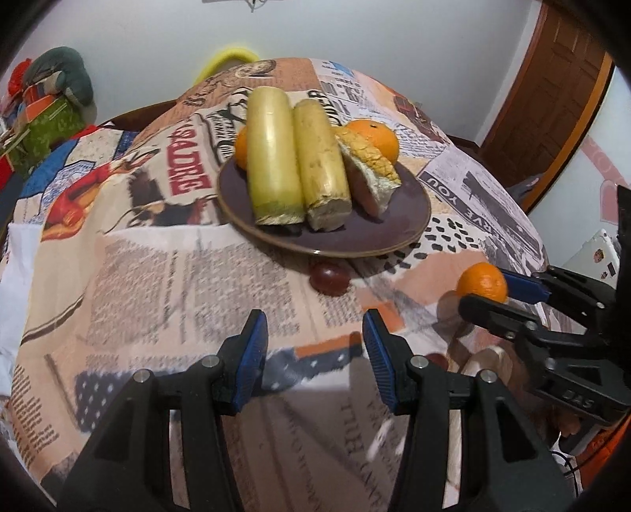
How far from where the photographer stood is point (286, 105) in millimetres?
161

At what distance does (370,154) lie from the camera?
0.560ft

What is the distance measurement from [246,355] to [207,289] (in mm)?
73

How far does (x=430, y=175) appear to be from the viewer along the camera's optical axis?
0.861 ft

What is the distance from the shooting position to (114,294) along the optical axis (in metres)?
0.12

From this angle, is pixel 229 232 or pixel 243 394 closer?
pixel 243 394

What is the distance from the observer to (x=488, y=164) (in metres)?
1.71

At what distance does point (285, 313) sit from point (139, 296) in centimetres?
9.7

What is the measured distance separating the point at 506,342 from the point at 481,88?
2.21 metres

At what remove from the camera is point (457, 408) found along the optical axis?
0.06 meters

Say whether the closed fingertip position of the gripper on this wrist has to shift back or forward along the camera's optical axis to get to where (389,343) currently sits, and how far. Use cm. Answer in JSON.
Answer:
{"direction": "back", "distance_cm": 4.1}

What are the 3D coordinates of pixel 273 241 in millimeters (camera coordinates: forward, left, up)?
(151, 27, 8)

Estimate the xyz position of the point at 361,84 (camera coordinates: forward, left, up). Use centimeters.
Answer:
(47.4, -10.8, 41.2)

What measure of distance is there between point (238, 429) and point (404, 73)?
1.81 meters

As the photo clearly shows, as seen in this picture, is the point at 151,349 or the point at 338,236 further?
the point at 338,236

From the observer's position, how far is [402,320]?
0.15 m

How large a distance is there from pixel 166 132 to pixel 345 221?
360 mm

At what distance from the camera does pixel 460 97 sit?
1.39 m

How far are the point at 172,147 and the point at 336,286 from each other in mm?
224

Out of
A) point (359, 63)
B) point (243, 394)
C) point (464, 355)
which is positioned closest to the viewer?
point (243, 394)

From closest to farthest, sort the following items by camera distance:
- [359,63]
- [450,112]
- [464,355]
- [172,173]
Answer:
[464,355] < [172,173] < [359,63] < [450,112]

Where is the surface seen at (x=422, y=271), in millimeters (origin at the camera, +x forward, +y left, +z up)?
(181, -84, -14)

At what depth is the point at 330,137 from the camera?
17.0cm

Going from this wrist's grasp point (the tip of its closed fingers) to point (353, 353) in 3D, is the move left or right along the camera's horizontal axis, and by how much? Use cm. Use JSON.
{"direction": "right", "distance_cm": 2.2}

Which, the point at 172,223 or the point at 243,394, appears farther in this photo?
the point at 172,223

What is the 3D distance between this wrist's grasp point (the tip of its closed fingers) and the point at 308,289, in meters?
0.03

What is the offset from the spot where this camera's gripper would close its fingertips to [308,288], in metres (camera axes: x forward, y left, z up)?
(0.030, 0.005, 0.012)
